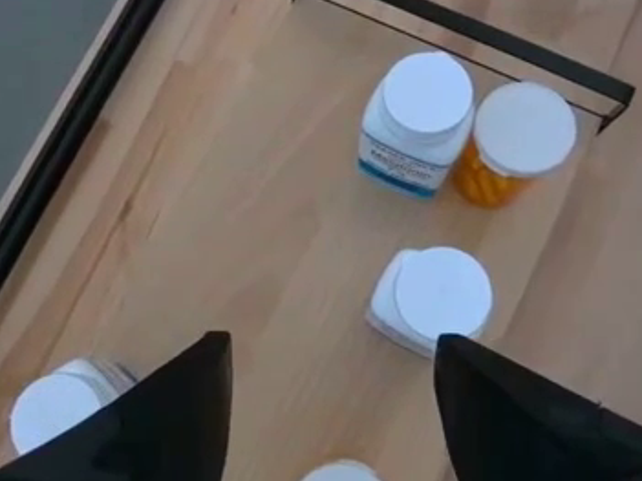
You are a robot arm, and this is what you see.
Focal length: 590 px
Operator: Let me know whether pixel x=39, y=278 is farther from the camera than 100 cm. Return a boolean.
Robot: False
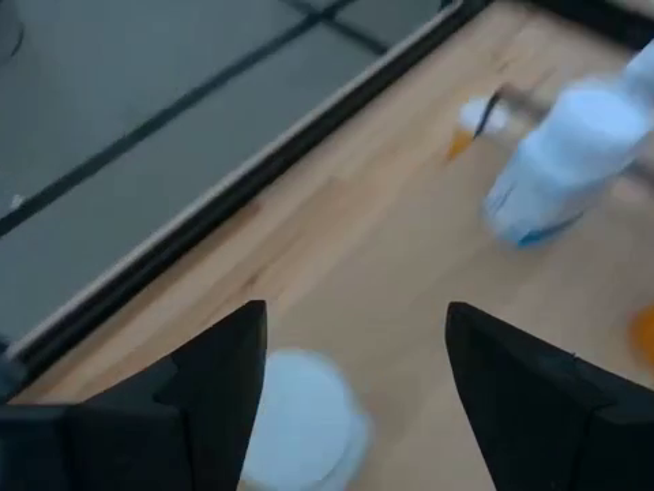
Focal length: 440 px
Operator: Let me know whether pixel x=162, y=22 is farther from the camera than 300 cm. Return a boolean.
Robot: False
